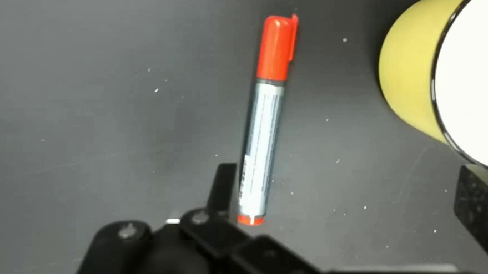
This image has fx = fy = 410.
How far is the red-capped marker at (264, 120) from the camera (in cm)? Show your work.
Actual size ≈ 13.4 cm
Opposite edges: (247, 225), (282, 16)
Apparent size = sqrt((282 - 247)^2 + (225 - 16)^2) = 212 px
Distance from the camera = focal length * actual size / apparent size = 410 * 13.4 / 212 = 25.9 cm
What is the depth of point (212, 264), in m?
0.10
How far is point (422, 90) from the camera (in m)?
0.19
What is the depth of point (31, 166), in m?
0.25
